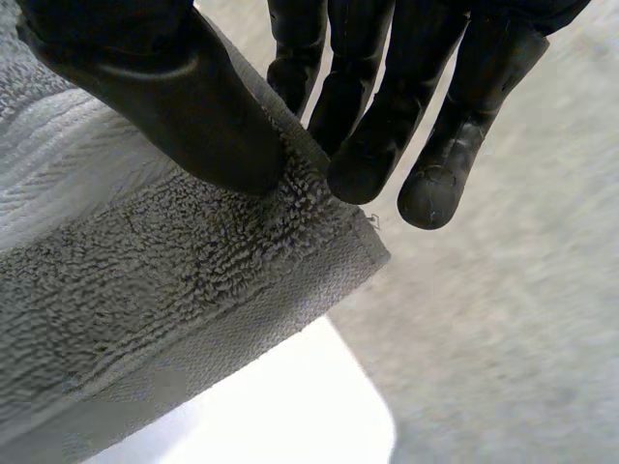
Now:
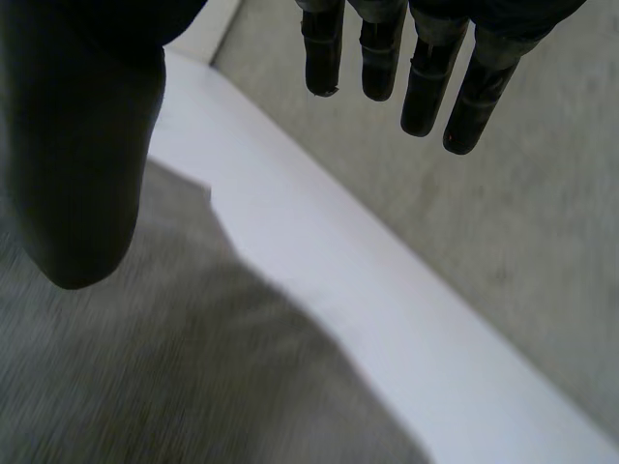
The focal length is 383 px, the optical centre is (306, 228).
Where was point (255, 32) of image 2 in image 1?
out of view
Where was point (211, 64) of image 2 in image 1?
out of view
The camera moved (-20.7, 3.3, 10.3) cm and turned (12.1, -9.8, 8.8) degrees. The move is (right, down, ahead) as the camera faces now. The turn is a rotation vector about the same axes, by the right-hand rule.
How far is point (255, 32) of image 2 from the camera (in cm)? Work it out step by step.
In image 1: out of view, so can't triangulate
Depth by eye ≈ 85.1 cm
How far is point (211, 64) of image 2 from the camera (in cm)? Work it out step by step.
In image 1: out of view, so can't triangulate
Depth by eye ≈ 92.0 cm
